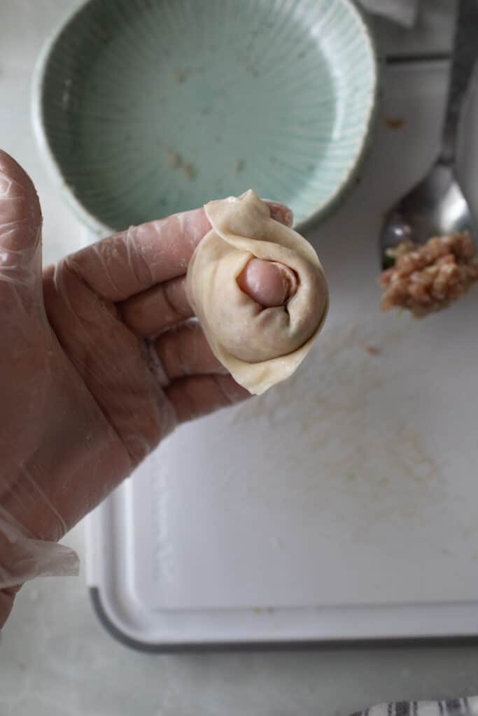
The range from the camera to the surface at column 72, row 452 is 397 mm.
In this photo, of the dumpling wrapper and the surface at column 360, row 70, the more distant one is the surface at column 360, row 70.
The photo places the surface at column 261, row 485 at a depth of 444 mm.
